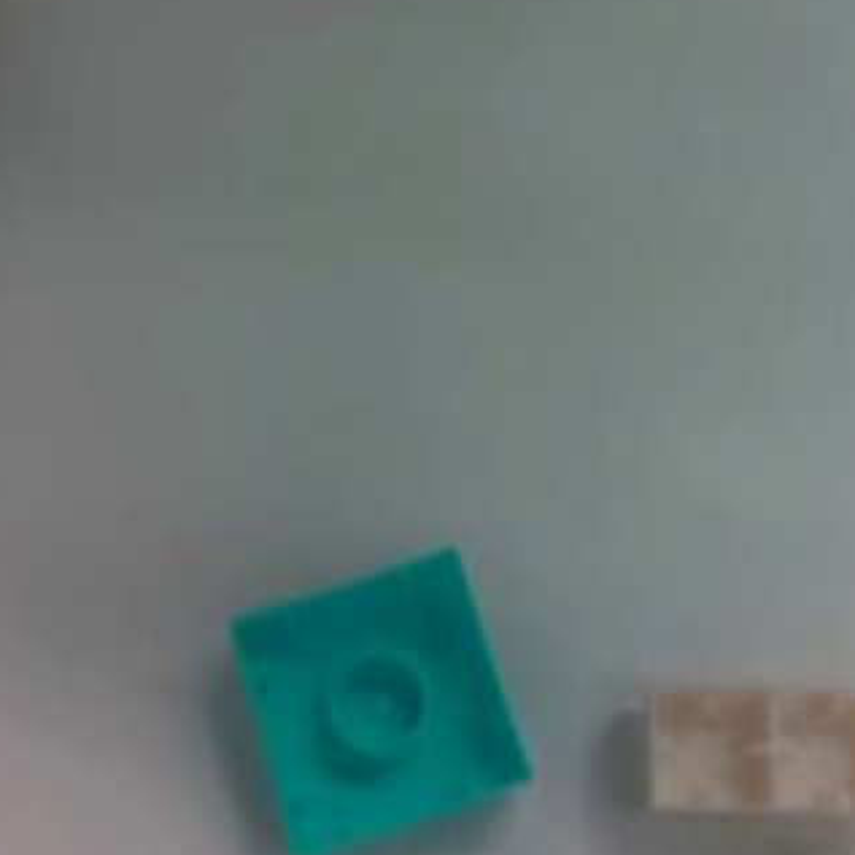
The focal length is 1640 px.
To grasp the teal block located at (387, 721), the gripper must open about 30 mm.
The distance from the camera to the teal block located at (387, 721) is 212 mm.
